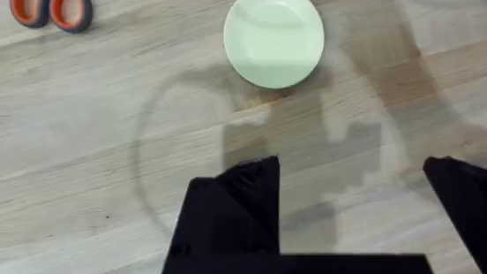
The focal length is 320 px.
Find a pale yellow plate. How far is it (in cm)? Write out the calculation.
Location: (273, 27)
Endpoints: (224, 36), (324, 36)
Size in pixels = 324 − 224 = 100 px
Real size ≈ 11.4 cm
Depth = focal length × real size / size in pixels = 320 × 11.4 / 100 = 36.5 cm
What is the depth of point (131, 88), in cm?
36.5
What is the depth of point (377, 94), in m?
0.39
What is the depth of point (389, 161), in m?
0.40
